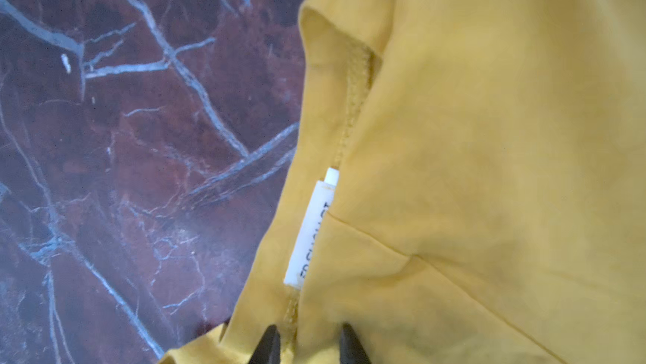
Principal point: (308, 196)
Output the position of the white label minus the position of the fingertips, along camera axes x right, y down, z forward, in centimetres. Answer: (0.6, -5.2, -0.4)
